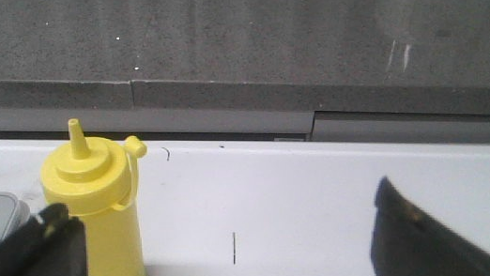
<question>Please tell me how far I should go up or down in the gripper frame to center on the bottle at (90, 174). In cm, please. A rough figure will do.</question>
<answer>down: 8</answer>
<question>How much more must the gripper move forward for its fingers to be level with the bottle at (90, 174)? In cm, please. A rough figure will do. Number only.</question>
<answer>17</answer>
